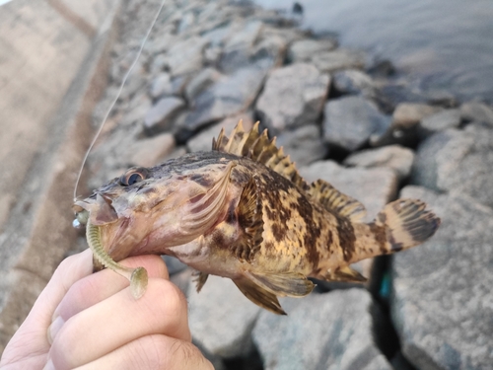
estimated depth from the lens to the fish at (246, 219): 7.4 inches.
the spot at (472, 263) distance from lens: 11.0 inches.
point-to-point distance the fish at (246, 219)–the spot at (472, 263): 7.0 inches.
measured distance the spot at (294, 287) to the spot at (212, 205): 2.0 inches.
